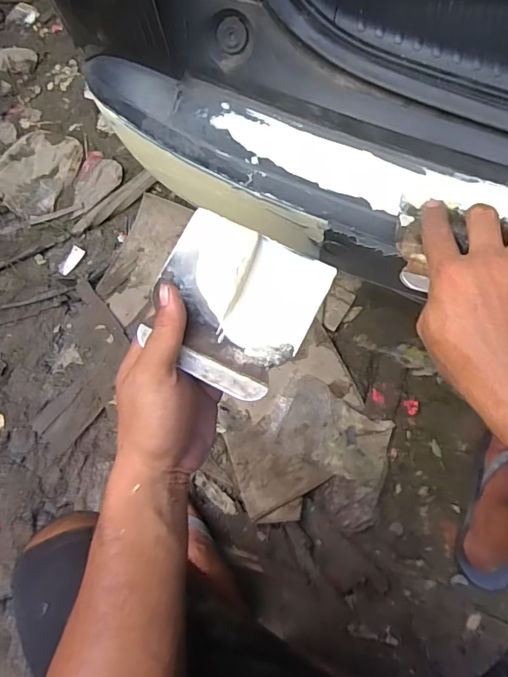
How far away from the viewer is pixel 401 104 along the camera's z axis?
0.411m

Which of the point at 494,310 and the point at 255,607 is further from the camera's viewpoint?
the point at 255,607

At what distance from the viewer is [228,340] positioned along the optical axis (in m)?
0.347

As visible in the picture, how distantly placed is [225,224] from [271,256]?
0.142 feet

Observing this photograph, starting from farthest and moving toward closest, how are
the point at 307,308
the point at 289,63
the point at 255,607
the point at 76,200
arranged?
1. the point at 76,200
2. the point at 255,607
3. the point at 289,63
4. the point at 307,308

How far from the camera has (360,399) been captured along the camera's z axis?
96.9 centimetres

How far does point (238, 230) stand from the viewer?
369 mm

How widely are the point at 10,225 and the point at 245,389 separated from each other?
3.199 ft

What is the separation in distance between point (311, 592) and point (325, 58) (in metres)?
0.807

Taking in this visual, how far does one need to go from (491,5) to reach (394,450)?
2.324 ft

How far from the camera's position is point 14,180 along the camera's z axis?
1.111m

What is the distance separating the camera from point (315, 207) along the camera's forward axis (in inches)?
17.45

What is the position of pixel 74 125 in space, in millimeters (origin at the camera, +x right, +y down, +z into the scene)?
(-452, -538, 1176)

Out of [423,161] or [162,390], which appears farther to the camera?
[423,161]

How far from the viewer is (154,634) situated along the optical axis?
34.2cm

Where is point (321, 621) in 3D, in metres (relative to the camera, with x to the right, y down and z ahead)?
(0.108, 0.464, 0.846)

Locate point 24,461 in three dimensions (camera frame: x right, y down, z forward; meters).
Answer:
(-0.434, 0.230, 0.914)

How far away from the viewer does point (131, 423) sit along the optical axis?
0.319 meters

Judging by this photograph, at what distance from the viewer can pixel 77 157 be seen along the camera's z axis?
114.4 centimetres

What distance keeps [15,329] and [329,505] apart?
0.724 m

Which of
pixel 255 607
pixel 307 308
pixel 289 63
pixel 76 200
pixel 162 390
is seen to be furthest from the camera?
pixel 76 200

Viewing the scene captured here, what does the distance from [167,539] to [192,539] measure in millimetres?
488

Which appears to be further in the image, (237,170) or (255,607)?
(255,607)
